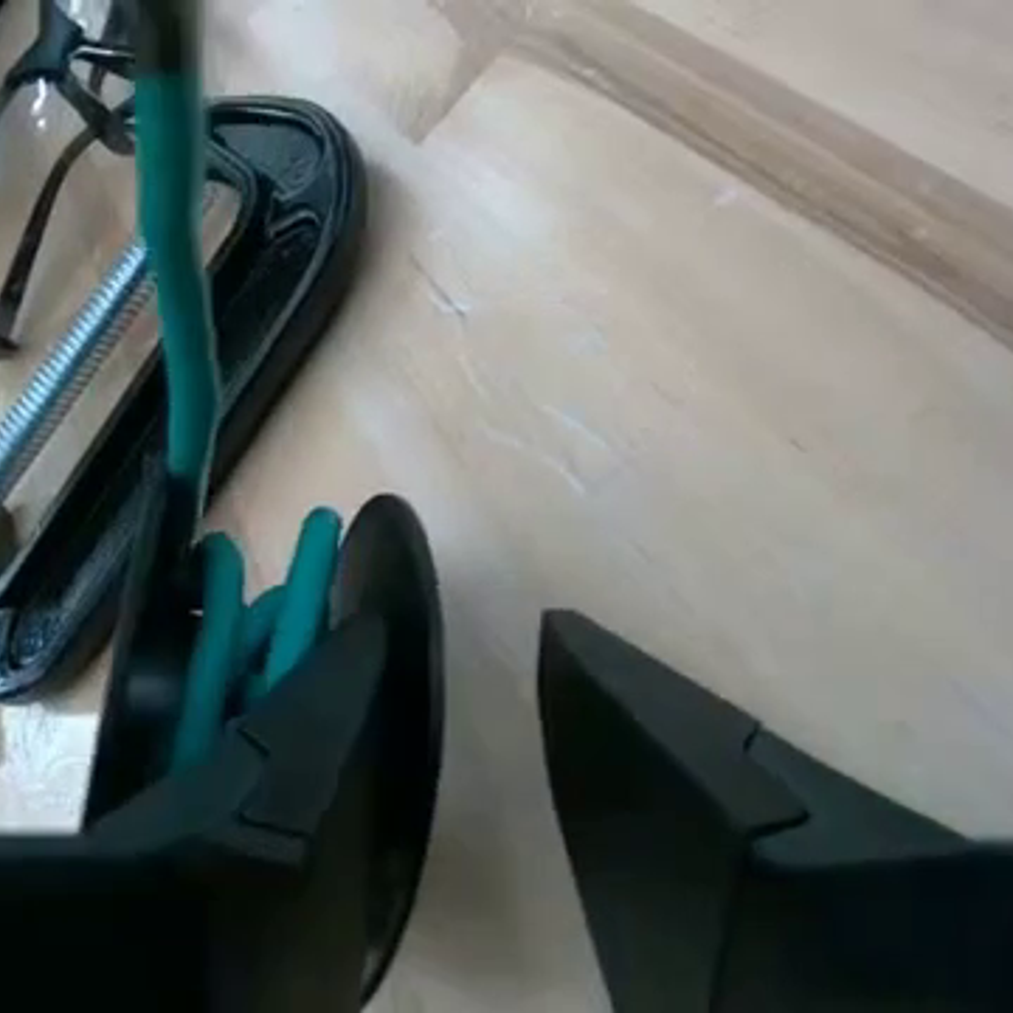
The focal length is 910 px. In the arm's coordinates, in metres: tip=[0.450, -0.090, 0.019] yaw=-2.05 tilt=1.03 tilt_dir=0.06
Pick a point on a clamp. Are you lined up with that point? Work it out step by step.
Clamp: at (116, 423)
Where the gripper would land if it went straight down: (467, 653)
Offset right in the image ≈ -0.091 m
Offset up in the image ≈ 0.070 m
Image right, in the arm's axes = (cos(yaw), sin(yaw)) = (cos(-2.05), sin(-2.05)) = (-0.461, -0.887)
Image up, in the arm's axes = (-sin(yaw), cos(yaw)) = (0.887, -0.461)
Move = offset right * image right + offset up * image up = -0.091 * (-0.461, -0.887) + 0.070 * (0.887, -0.461) = (0.104, 0.048) m
New position = tip + move = (0.450, -0.090) + (0.104, 0.048) = (0.554, -0.042) m
Length of the move = sqrt(0.104^2 + 0.048^2) = 0.115 m
Lined up (within 0.02 m)? 0.115 >= 0.02, so no
